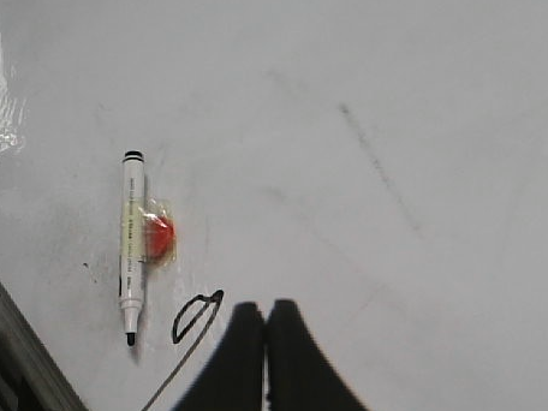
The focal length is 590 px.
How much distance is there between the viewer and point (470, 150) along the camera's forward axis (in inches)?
13.30

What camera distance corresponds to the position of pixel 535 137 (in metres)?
0.33

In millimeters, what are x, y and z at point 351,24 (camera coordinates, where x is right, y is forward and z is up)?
(55, 417, 129)

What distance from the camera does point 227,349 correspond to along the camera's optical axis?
0.09m

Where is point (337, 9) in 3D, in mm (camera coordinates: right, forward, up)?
(47, 430, 145)

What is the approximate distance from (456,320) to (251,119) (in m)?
0.20

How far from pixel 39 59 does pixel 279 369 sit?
56.0 cm

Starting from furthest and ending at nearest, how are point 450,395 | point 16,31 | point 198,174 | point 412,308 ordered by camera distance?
point 16,31 > point 198,174 > point 412,308 > point 450,395

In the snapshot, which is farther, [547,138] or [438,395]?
[547,138]

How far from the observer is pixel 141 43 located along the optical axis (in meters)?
0.51

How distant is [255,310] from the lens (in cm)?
11.2

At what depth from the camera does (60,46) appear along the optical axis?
56.3 centimetres

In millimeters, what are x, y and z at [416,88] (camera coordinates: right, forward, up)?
(90, 371, 74)

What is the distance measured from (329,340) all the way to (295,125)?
15.0 cm

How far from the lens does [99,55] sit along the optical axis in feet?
1.74

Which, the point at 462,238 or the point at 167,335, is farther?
the point at 167,335

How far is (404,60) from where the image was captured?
38.4cm

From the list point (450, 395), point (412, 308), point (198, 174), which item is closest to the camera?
point (450, 395)

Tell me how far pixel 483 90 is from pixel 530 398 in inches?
6.85

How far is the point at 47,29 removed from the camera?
1.926 feet

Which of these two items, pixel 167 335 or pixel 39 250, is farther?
pixel 39 250

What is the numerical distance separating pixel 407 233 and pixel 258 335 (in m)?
0.25

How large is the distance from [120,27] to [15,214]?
0.19 m
